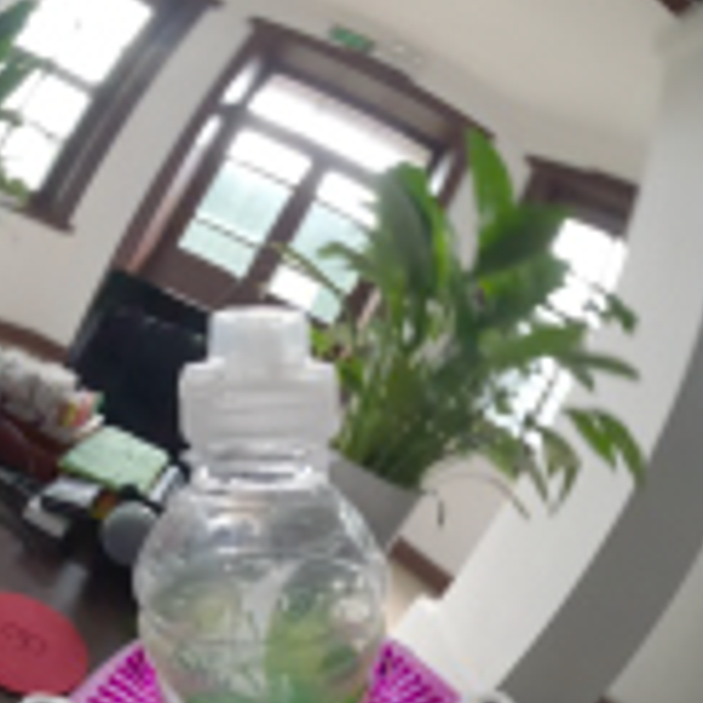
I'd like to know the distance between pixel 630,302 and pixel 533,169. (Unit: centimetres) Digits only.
256
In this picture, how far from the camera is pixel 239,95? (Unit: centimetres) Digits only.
342
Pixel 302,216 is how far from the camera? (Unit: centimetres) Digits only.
366
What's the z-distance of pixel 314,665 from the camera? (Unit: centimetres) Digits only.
8
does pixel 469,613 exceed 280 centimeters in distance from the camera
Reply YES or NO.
NO.
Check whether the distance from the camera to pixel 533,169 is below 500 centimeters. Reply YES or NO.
YES.
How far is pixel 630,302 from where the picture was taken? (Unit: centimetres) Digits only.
124
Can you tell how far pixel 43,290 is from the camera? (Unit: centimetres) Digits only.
304
